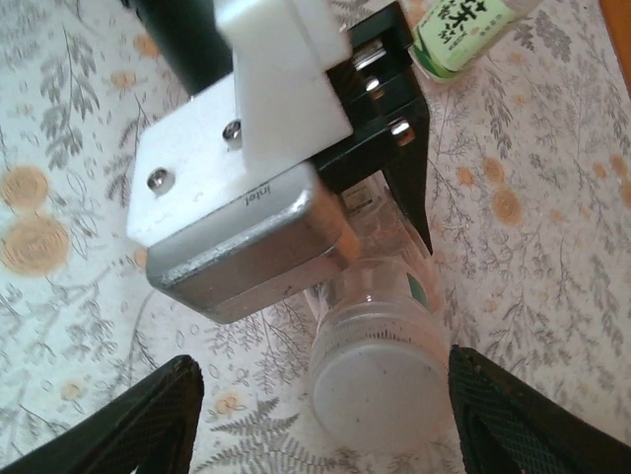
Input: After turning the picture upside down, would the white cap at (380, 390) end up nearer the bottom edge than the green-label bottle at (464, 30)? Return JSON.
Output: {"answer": "no"}
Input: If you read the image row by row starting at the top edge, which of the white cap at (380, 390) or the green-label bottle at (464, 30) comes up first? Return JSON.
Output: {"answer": "the green-label bottle"}
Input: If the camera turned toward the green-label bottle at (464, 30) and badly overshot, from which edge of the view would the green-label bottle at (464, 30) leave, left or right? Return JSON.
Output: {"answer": "left"}
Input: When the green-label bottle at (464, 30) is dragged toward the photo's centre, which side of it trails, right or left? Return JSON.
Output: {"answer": "right"}
